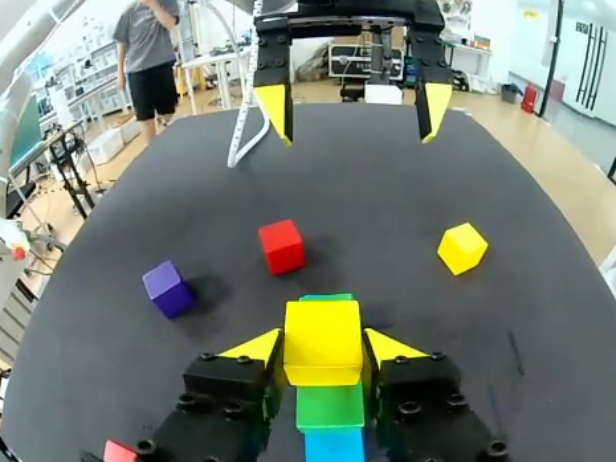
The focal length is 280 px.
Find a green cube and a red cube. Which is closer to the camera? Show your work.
Green cube: pixel (322, 407), depth ≈ 10.6 cm
Red cube: pixel (281, 241), depth ≈ 22.2 cm
Compare the depths: 10.6 < 22.2
Closer to the camera: green cube
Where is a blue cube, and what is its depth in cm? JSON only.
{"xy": [329, 449], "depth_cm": 11.3}
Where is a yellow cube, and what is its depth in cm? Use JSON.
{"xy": [461, 250], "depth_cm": 21.9}
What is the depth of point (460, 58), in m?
3.42
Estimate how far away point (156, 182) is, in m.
0.34
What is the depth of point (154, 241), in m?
0.26
